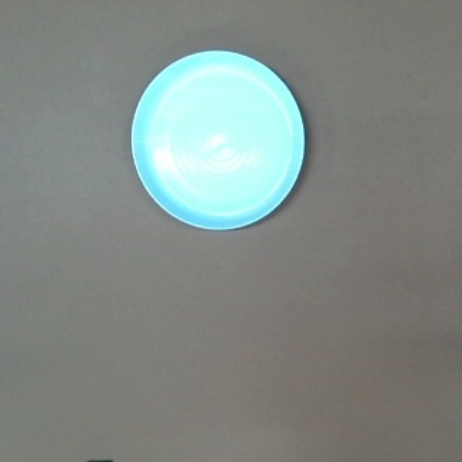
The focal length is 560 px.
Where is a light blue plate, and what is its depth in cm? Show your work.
Pixel: (218, 135)
Endpoints: (218, 52), (218, 229)
Apparent span = 229 − 52 = 177 px
Real span ≈ 18.4 cm
Distance = focal length × real span / apparent span = 560 × 18.4 / 177 = 58.2 cm
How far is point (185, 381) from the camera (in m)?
0.644
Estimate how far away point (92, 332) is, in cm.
64.0
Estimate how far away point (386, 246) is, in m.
0.611
